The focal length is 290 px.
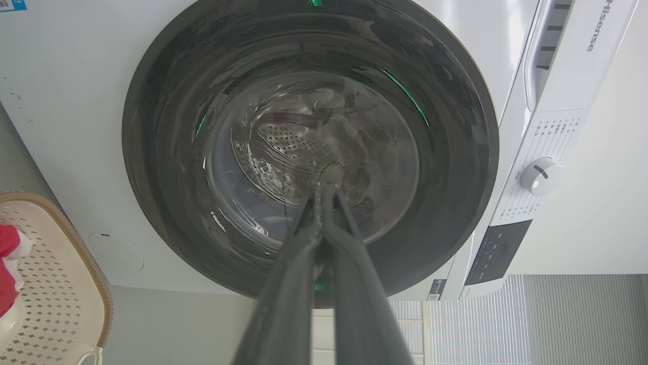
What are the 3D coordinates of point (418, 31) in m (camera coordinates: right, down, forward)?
(0.097, -0.155, 0.283)

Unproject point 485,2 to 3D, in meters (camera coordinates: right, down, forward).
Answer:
(0.172, -0.193, 0.288)

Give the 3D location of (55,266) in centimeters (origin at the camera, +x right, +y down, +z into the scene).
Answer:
(-39.7, 12.5, 41.5)

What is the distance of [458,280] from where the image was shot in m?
0.55

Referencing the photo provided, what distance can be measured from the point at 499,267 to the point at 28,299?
82.7 cm

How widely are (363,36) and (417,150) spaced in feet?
0.53

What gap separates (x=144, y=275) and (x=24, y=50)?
430 mm

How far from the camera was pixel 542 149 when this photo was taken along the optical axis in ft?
1.33

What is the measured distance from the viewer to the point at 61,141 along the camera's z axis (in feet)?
1.43

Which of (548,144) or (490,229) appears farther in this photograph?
(490,229)

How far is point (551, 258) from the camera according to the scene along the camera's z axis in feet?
1.98

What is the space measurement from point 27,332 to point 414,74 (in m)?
0.69

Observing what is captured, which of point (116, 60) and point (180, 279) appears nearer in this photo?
point (116, 60)

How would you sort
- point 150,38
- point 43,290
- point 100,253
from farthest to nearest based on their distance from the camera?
point 100,253 > point 43,290 > point 150,38

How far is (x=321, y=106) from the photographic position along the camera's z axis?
385 mm

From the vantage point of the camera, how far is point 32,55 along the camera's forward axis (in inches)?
14.45

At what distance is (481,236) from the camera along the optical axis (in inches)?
19.63

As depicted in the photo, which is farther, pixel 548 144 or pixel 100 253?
pixel 100 253

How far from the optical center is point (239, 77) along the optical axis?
13.00 inches

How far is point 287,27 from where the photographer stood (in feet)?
0.96

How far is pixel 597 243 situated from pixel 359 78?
642 mm

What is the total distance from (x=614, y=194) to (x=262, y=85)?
0.66 m

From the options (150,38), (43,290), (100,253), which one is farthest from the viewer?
(100,253)
